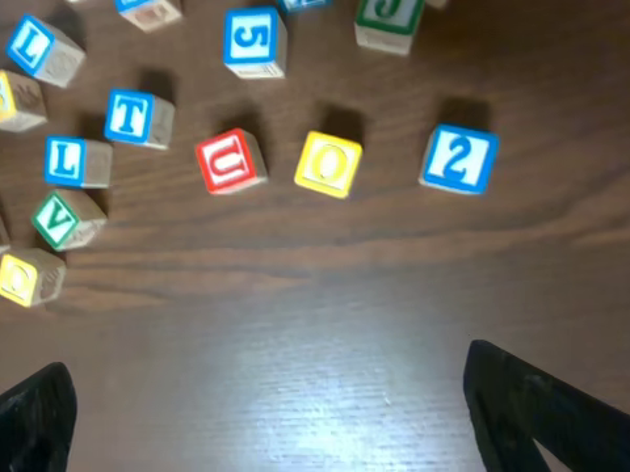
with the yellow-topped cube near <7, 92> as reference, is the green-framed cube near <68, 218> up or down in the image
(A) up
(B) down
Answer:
(B)
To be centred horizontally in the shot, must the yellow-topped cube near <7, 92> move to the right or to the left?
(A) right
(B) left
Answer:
(A)
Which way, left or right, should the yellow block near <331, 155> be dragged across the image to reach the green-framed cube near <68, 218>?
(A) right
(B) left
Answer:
(B)
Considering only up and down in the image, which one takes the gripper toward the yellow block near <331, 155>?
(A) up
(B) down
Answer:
(A)
